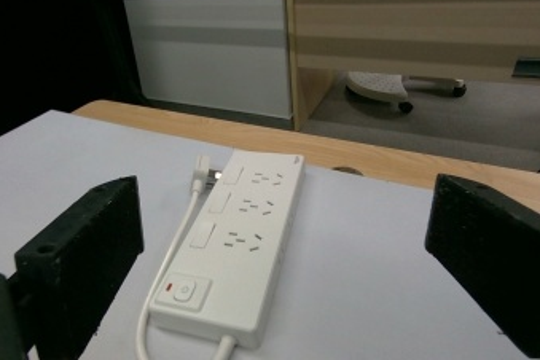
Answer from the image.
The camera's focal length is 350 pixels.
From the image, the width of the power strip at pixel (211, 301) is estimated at 9 cm.
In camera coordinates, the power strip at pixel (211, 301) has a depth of 25 cm.
